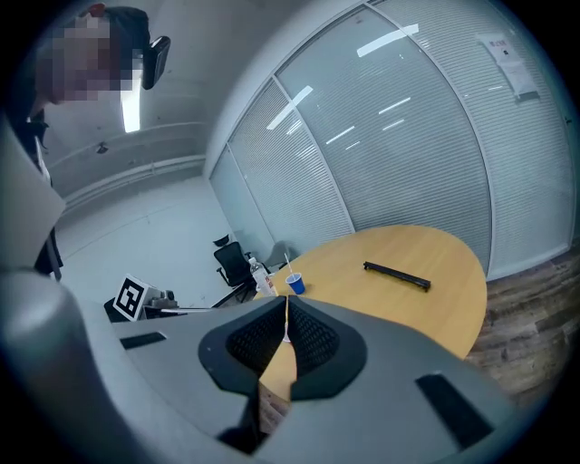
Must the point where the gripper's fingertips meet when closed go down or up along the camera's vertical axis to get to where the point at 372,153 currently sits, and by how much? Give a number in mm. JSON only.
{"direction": "up", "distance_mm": 587}

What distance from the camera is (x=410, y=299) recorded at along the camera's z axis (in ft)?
0.935

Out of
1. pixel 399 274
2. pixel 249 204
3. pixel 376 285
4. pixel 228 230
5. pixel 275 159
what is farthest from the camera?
pixel 228 230

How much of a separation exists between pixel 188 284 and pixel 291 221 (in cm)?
228.5

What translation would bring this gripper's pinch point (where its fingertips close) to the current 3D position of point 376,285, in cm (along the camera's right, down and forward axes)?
(30.6, 13.8, 30.4)

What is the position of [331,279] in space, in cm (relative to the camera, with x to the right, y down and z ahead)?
(18.3, 22.1, 57.8)

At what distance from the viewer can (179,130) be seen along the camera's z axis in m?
1.889

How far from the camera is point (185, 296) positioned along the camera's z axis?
2.026 m

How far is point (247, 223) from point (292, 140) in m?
1.463

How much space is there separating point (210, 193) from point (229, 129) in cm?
151.7

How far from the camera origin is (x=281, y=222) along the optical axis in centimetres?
167.3

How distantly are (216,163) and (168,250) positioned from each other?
5.985 feet

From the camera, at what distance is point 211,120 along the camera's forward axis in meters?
1.748

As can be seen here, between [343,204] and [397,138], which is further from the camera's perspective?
[343,204]

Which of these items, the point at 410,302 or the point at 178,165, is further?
the point at 178,165

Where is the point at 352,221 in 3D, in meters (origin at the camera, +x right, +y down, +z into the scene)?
(0.534, -0.073, 1.103)

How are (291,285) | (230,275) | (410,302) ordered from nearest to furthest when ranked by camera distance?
(410,302), (291,285), (230,275)

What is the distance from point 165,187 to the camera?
212.0 cm

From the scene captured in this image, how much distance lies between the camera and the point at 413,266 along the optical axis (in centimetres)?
38.0

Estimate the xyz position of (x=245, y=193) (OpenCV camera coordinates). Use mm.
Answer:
(-660, -537, 1917)

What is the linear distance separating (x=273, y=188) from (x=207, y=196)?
191.0cm

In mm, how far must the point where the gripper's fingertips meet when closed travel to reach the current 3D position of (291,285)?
498

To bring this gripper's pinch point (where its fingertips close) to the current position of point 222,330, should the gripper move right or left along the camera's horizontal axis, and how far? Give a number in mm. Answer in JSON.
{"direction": "left", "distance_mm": 28}

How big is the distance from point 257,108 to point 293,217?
130.4cm

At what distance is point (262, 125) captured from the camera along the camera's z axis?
1.257m

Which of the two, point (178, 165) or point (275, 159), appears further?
point (178, 165)

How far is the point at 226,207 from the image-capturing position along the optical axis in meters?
2.492
